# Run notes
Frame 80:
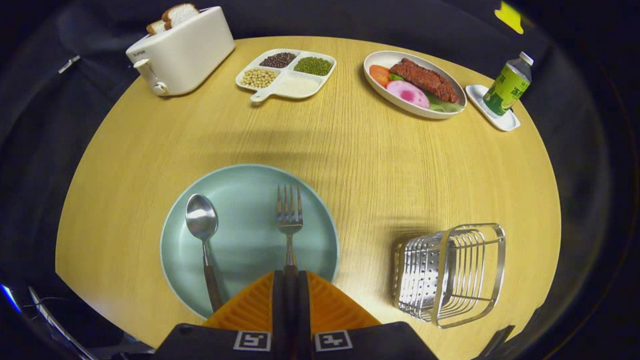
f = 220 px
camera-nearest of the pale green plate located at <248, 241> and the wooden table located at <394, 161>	The pale green plate.
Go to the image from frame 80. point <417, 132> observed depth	30 cm.
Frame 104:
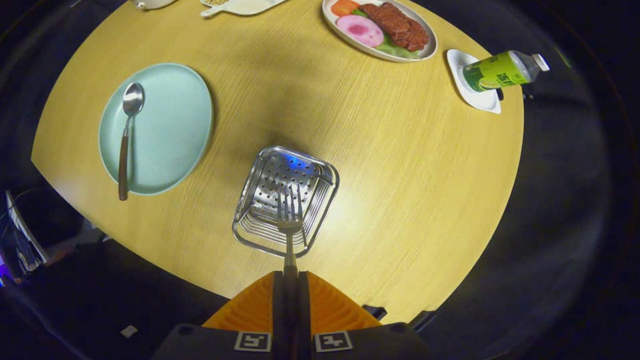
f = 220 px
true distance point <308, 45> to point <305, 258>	36 cm.
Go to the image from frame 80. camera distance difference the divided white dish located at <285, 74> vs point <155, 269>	14 cm.
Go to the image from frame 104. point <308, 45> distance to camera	26 cm.
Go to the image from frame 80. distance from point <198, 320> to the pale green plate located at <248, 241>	14 cm.
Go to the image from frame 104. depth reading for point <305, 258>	29 cm.
